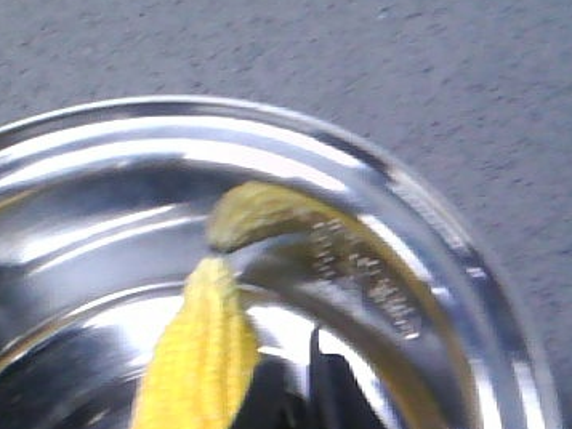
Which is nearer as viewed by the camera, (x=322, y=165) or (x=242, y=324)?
(x=322, y=165)

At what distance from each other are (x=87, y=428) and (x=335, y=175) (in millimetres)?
145

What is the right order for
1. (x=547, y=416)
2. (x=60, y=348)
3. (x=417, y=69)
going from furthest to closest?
(x=417, y=69), (x=60, y=348), (x=547, y=416)

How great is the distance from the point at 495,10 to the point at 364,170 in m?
0.277

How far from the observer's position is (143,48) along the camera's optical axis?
0.480 m

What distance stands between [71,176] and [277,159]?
7.1cm

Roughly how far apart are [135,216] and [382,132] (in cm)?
18.4

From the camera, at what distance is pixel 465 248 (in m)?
0.215

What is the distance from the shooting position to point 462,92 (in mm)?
434

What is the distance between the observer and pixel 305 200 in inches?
9.89

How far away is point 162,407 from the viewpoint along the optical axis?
9.78 inches

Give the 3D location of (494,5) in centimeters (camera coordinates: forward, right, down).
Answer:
(47.2, 12.5, -12.5)

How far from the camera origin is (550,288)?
0.357 meters

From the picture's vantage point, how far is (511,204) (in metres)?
0.387

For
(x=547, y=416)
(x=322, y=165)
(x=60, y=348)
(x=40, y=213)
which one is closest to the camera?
(x=547, y=416)

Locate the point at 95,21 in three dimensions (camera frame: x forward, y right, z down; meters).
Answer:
(0.500, -0.121, -0.122)

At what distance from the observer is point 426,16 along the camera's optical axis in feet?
1.551

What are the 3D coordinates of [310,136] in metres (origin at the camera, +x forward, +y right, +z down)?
(0.244, 0.007, -0.024)

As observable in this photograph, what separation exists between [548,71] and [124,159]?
271mm

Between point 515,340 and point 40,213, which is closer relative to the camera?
point 515,340

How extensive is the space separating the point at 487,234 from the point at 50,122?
0.701ft

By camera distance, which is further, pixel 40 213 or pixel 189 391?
pixel 40 213

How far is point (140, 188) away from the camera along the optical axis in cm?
27.0
